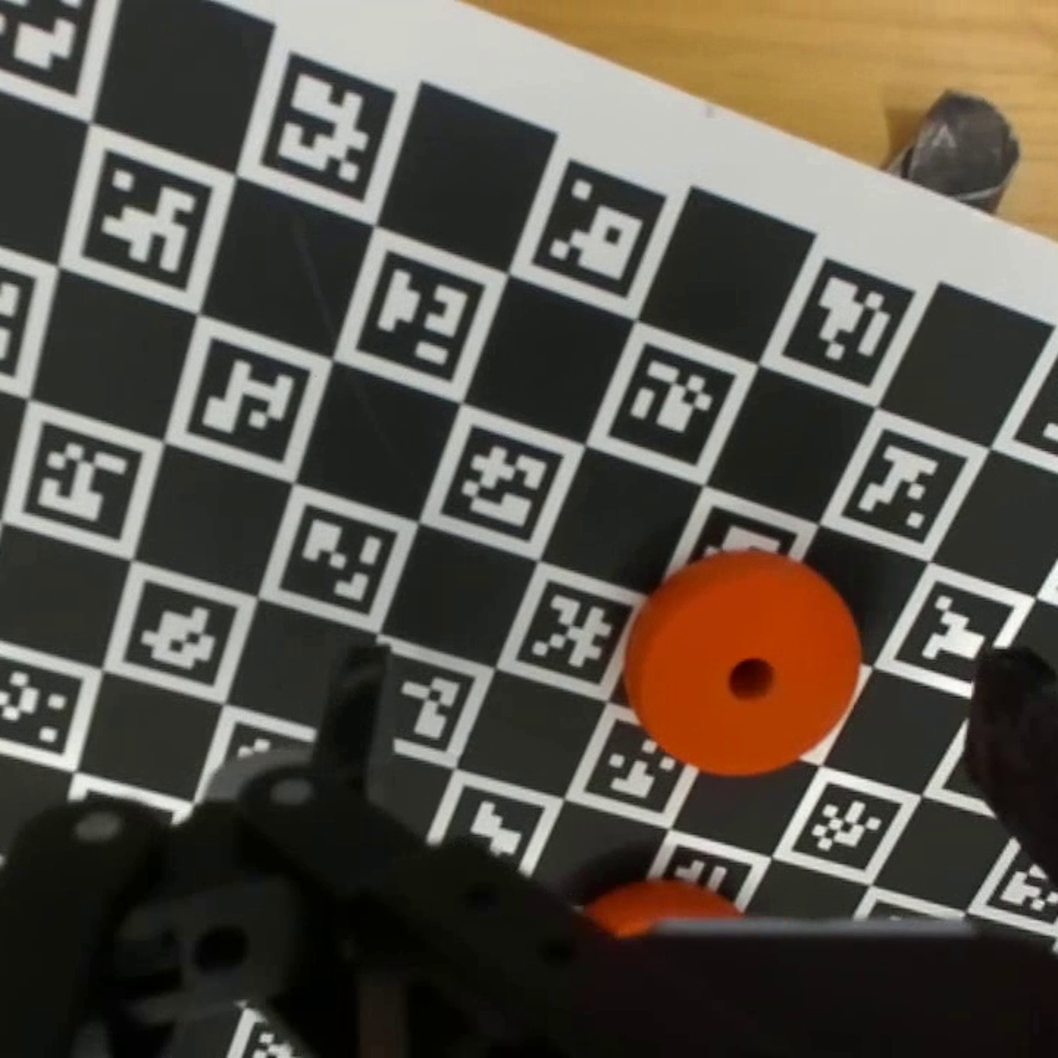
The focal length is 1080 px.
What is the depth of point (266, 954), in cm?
11.5
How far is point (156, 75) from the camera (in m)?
0.144
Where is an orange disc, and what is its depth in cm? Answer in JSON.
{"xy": [742, 641], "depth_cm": 16.5}
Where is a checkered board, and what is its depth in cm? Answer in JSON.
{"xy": [155, 347], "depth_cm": 15.6}
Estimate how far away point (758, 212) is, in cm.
15.3
